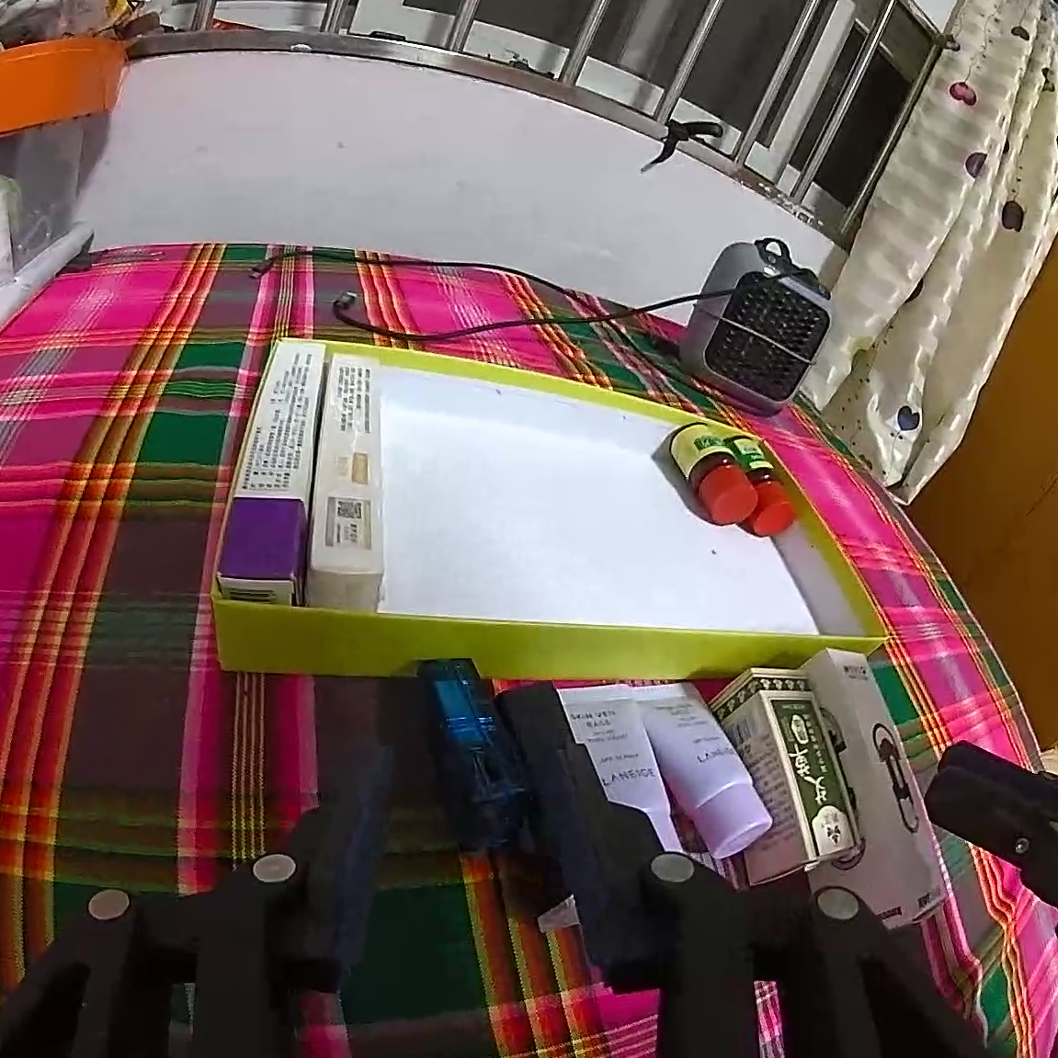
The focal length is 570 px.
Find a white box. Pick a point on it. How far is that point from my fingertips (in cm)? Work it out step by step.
Where the fingertips would meet: pixel (473, 758), depth ≈ 13.1 cm
White box: pixel (345, 558), depth ≈ 15.3 cm
Forward = object depth - fingertip depth = 15.3 - 13.1 = 2.2 cm
Right of the fingertips ≈ -3.5 cm
Down from the fingertips ≈ -5.0 cm
Distance = √(forward² + right² + down²) = √(2.2² + (-3.5)² + (-5.0)²) = 6.5 cm
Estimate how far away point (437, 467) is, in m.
0.239
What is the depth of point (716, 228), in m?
0.613
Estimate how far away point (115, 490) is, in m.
0.188
